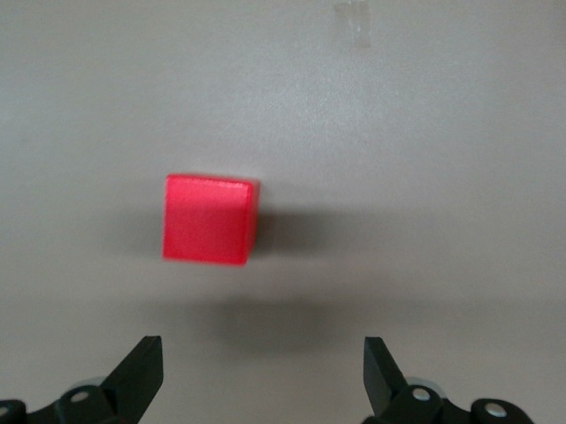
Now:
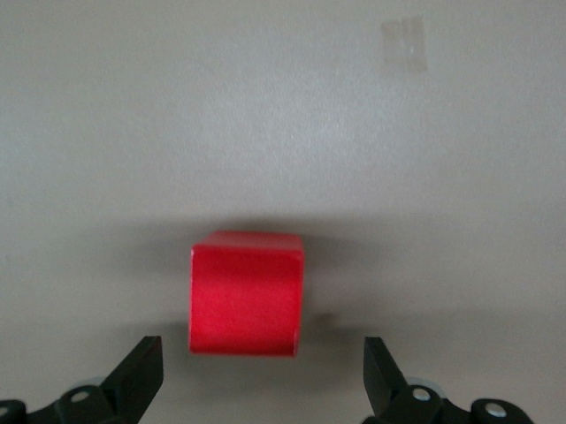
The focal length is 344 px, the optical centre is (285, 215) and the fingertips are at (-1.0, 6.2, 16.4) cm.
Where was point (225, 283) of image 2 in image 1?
[191, 204]
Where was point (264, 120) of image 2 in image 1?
[234, 82]
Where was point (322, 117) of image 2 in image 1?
[282, 82]
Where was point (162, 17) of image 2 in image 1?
out of view
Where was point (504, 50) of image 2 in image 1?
[436, 32]
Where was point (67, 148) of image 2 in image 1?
[71, 99]
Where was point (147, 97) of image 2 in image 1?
[138, 58]
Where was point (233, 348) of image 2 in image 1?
[195, 256]
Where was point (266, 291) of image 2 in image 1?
[222, 212]
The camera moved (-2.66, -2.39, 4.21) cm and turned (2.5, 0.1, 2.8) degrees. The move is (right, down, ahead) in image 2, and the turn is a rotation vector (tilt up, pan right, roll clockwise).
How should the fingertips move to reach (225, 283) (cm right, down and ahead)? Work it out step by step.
In image 1: (191, 204)
Lens distortion: small
With the camera's turn undone = (191, 204) rotated by (-2.5, -0.1, -2.8) degrees = (190, 224)
Disparity in y = 224 − 283 = -59 px
Pixels from centre = 224 − 215 = 9 px
Depth = (focal length × move down − pixels from centre × move ahead) / disparity = (344 × (-2.39) − 9 × 4.21) / (-59) = (-822.16 − 37.89) / (-59) = -860.05 / (-59) = 14.6 cm
Right of the camera = (x − centre x) × depth / focal length = (225 − 285) × 14.6 / 344 = -2.5 cm
Down from the camera = (y − centre y) × depth / focal length = (283 − 215) × 14.6 / 344 = 2.9 cm
Offset = (right, down, depth) − fingertips = (-2.5, 2.9, 14.6) − (-1.0, 6.2, 16.4) = (-1.5, -3.3, -1.8) cm
Would closing now pinch that exact spot? no
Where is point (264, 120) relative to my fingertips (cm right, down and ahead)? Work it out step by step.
In image 1: (234, 82)
Lens distortion: small
With the camera's turn undone = (234, 82) rotated by (-2.5, -0.1, -2.8) degrees = (228, 102)
Disparity in x = 228 − 264 = -36 px
Pixels from centre = 228 − 285 = -57 px
Depth = (focal length × move right − pixels from centre × move ahead) / disparity = (344 × (-2.66) − (-57) × 4.21) / (-36) = (-915.04 − (-239.97)) / (-36) = -675.07 / (-36) = 18.8 cm
Right of the camera = (x − centre x) × depth / focal length = (264 − 285) × 18.8 / 344 = -1.1 cm
Down from the camera = (y − centre y) × depth / focal length = (120 − 215) × 18.8 / 344 = -5.2 cm
Offset = (right, down, depth) − fingertips = (-1.1, -5.2, 18.8) − (-1.0, 6.2, 16.4) = (-0.1, -11.4, 2.4) cm
Would closing now pinch that exact spot? no
